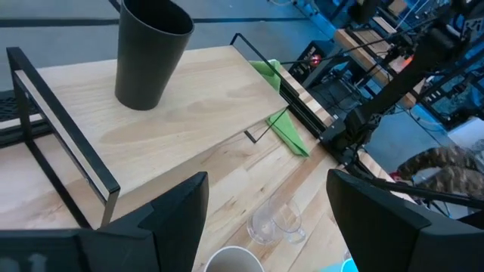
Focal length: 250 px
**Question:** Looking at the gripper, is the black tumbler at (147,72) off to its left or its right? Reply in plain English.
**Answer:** To line up with the black tumbler at (147,72), the gripper must shift left.

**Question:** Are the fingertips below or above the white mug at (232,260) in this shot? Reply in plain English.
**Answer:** The fingertips appear above the white mug at (232,260) in the shot.

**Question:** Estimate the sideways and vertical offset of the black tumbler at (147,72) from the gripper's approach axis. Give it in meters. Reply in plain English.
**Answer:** Aligning the claw with the black tumbler at (147,72) in the gripper's own frame takes 0.123 meters to the left and 0.030 meters up.

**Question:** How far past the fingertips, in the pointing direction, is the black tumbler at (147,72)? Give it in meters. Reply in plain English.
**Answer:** Along the tool axis, the black tumbler at (147,72) sits beyond the tool tip by 0.195 meters.

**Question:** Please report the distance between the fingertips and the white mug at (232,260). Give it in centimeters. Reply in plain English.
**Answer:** The distance separating the white mug at (232,260) from the fingertips is 26.5 centimeters.

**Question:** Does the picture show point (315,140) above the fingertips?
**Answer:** Yes.

